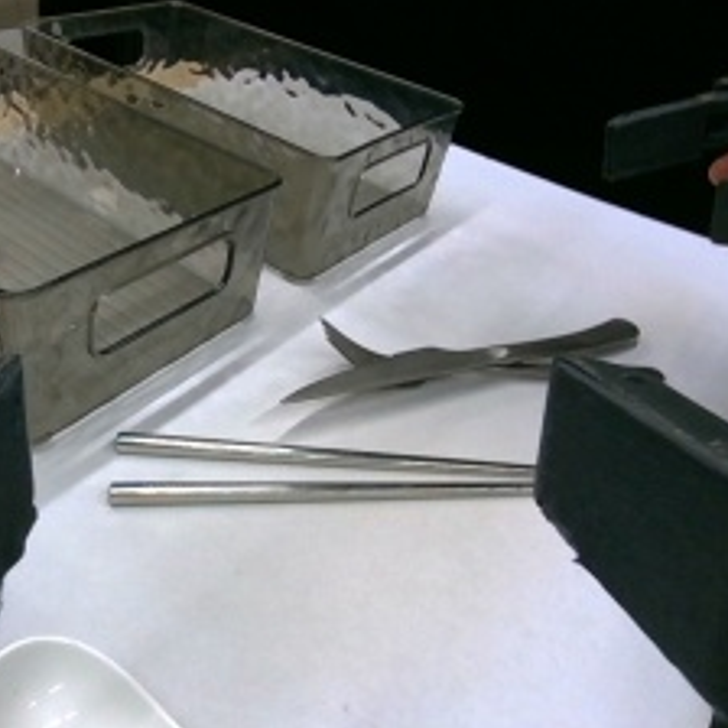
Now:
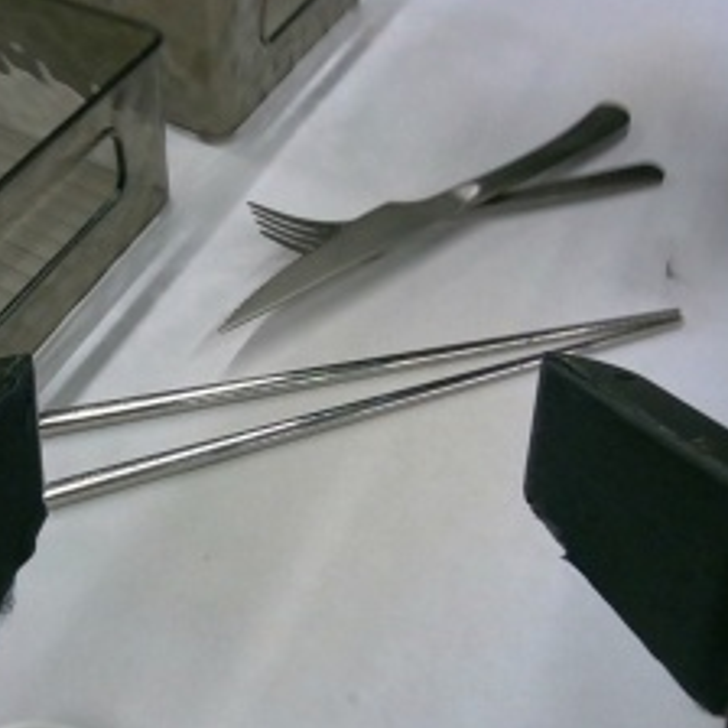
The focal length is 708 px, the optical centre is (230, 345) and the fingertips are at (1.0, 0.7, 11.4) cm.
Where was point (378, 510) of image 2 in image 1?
[390, 567]
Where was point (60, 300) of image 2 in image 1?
[154, 357]
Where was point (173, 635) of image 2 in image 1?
[199, 623]
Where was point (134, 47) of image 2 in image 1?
[260, 183]
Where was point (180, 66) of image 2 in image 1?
[283, 219]
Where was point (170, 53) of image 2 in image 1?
[278, 208]
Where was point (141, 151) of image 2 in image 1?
[244, 263]
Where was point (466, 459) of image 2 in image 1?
[472, 547]
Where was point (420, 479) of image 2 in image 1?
[430, 552]
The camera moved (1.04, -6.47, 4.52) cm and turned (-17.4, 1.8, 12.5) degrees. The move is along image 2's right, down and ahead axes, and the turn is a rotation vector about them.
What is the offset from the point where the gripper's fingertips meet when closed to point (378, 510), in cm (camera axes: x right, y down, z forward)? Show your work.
In image 1: (390, 567)
Lens distortion: small
With the camera's turn undone = (390, 567) rotated by (17.4, -1.8, -12.5) degrees = (380, 311)
Parallax in y = 311 − 510 = -199 px
Pixels from centre = 311 − 345 = -34 px
Depth = (focal length × move down − pixels from centre × move ahead) / parallax = (708 × (-6.47) − (-34) × 4.52) / (-199) = (-4580.76 − (-153.68)) / (-199) = -4427.08 / (-199) = 22.2 cm
Right of the camera = (x − centre x) × depth / focal length = (378 − 230) × 22.2 / 708 = 4.6 cm
Down from the camera = (y − centre y) × depth / focal length = (510 − 345) × 22.2 / 708 = 5.2 cm
Offset = (right, down, depth) − fingertips = (4.6, 5.2, 22.2) − (1.0, 0.7, 11.4) = (3.6, 4.5, 10.8) cm
Is that point where the fingertips would close? no
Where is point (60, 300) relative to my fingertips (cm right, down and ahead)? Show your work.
In image 1: (154, 357)
Lens distortion: small
With the camera's turn undone = (154, 357) rotated by (17.4, -1.8, -12.5) degrees = (108, 157)
Parallax in y = 157 − 300 = -143 px
Pixels from centre = 157 − 345 = -188 px
Depth = (focal length × move down − pixels from centre × move ahead) / parallax = (708 × (-6.47) − (-188) × 4.52) / (-143) = (-4580.76 − (-849.76)) / (-143) = -3731 / (-143) = 26.1 cm
Right of the camera = (x − centre x) × depth / focal length = (60 − 230) × 26.1 / 708 = -6.3 cm
Down from the camera = (y − centre y) × depth / focal length = (300 − 345) × 26.1 / 708 = -1.7 cm
Offset = (right, down, depth) − fingertips = (-6.3, -1.7, 26.1) − (1.0, 0.7, 11.4) = (-7.3, -2.4, 14.7) cm
Is that point where the fingertips would close? no
